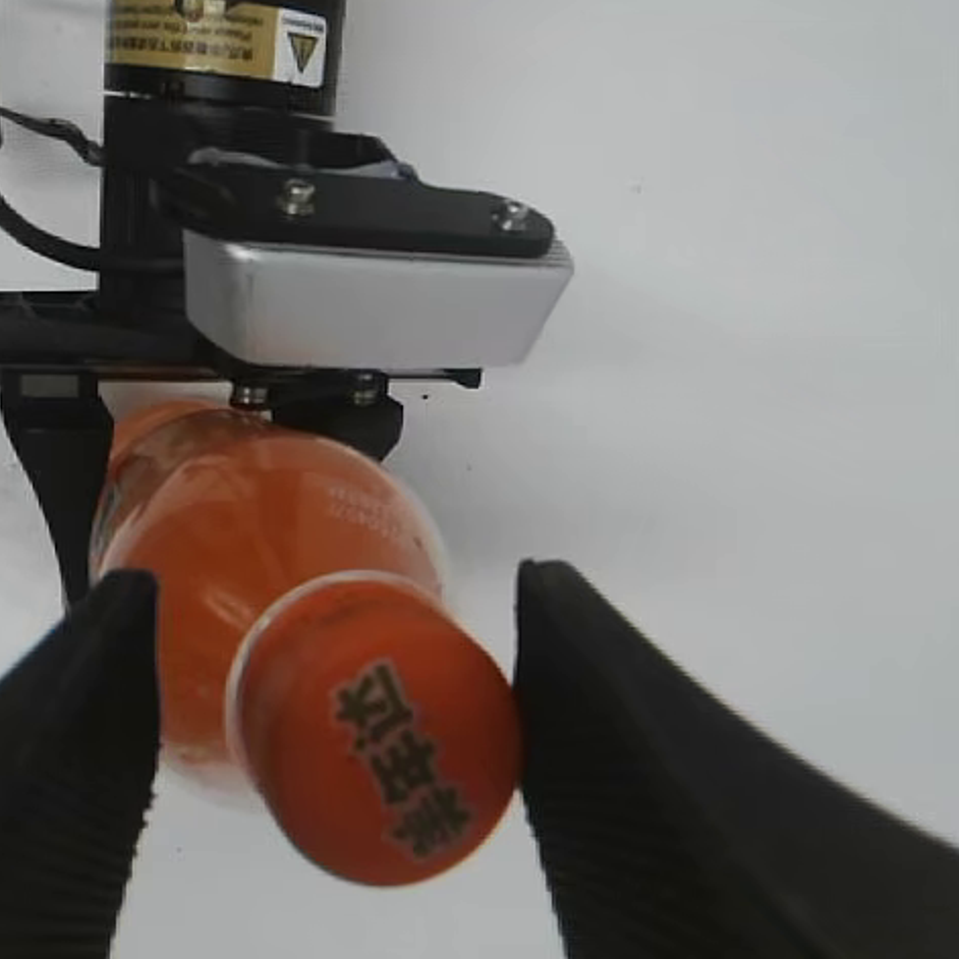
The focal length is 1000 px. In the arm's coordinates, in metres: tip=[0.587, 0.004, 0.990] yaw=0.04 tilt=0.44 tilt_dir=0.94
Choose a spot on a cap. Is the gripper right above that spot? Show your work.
Cap: pixel (393, 752)
Spot straight below the gripper: (345, 648)
Gap right in the picture ≈ 0.000 m
Gap up in the picture ≈ -0.007 m
Picture right, in the arm's axes = (cos(yaw), sin(yaw)) = (cos(0.04), sin(0.04)) = (0.999, 0.040)
Picture up, in the arm's axes = (-sin(yaw), cos(yaw)) = (-0.040, 0.999)
Move = gap right · picture right + gap up · picture up = 0.000 · (0.999, 0.040) + (-0.007) · (-0.040, 0.999) = (0.000, -0.007) m
Goal = tip + move = (0.587, 0.004) + (0.000, -0.007) = (0.587, -0.003) m
Distance to move = √(0.000² + (-0.007)²) = 0.007 m
Lined up (within 0.02 m)? 0.007 < 0.02, so yes
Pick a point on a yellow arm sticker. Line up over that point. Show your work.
Yellow arm sticker: pixel (220, 27)
Spot straight below the gripper: (345, 648)
Gap right in the picture ≈ 0.005 m (measured parallel to the ground, though from here the point appears left of the landing spot)
Gap up in the picture ≈ 0.104 m
Picture right, in the arm's axes = (cos(yaw), sin(yaw)) = (cos(0.04), sin(0.04)) = (0.999, 0.040)
Picture up, in the arm's axes = (-sin(yaw), cos(yaw)) = (-0.040, 0.999)
Move = gap right · picture right + gap up · picture up = 0.005 · (0.999, 0.040) + 0.104 · (-0.040, 0.999) = (0.001, 0.104) m
Goal = tip + move = (0.587, 0.004) + (0.001, 0.104) = (0.588, 0.108) m
Distance to move = √(0.001² + 0.104²) = 0.104 m
Lined up to begin with (within 0.02 m)? 0.104 ≥ 0.02, so no
